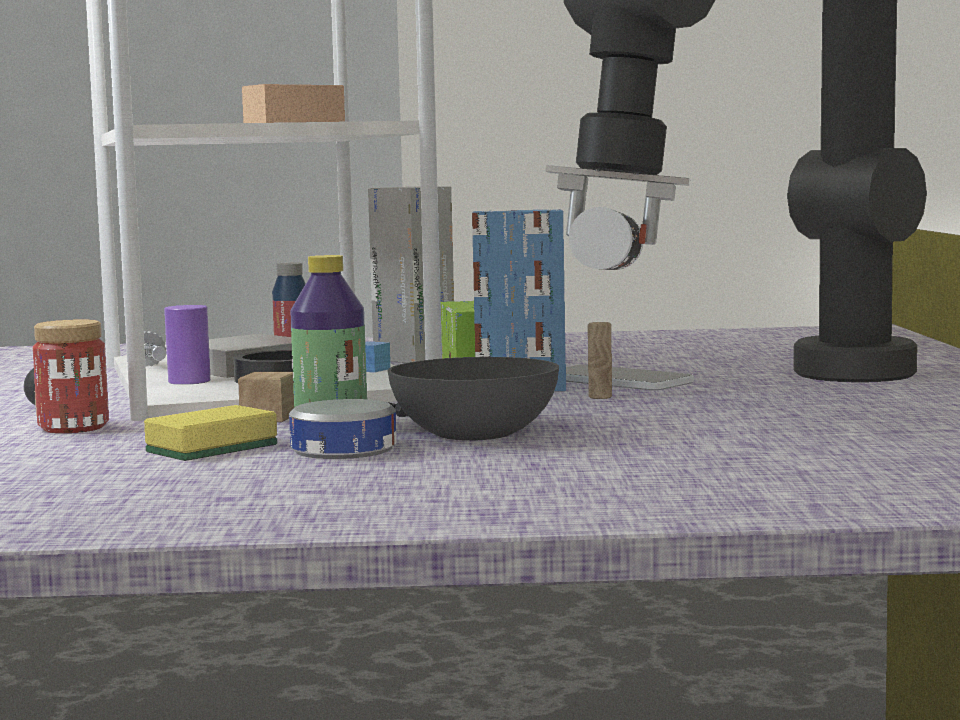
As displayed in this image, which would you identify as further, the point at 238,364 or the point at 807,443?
the point at 238,364

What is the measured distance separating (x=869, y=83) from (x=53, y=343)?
2.680 feet

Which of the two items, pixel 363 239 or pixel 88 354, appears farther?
pixel 363 239

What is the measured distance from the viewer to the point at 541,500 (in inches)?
39.86

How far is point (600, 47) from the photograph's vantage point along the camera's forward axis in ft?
4.24

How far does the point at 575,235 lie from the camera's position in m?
1.26

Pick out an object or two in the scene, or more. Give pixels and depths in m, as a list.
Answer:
- bottle (328, 336): 1.272 m
- jar (70, 376): 1.303 m

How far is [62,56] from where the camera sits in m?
5.36

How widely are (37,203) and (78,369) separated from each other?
4220mm

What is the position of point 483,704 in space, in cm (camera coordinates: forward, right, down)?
(232.2, 0.5, 53.2)

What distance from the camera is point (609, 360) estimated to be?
4.691 feet

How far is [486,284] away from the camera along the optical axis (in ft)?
4.83

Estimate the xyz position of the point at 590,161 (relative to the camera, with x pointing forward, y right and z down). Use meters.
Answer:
(1.293, 0.095, -0.171)

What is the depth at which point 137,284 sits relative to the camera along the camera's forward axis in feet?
4.45

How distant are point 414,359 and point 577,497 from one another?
713 mm

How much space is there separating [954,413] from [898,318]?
26.95 inches

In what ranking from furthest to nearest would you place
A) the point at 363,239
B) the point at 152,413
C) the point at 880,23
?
the point at 363,239
the point at 880,23
the point at 152,413

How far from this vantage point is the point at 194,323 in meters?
1.50
